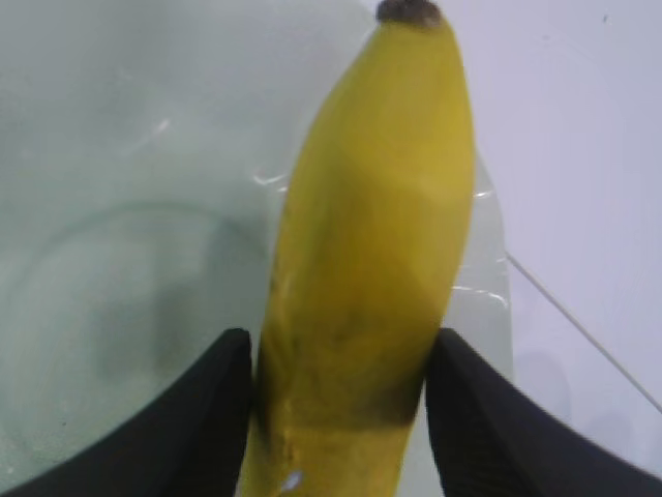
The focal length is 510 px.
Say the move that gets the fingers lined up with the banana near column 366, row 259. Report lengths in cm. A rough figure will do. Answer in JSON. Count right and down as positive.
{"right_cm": 0, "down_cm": -4}

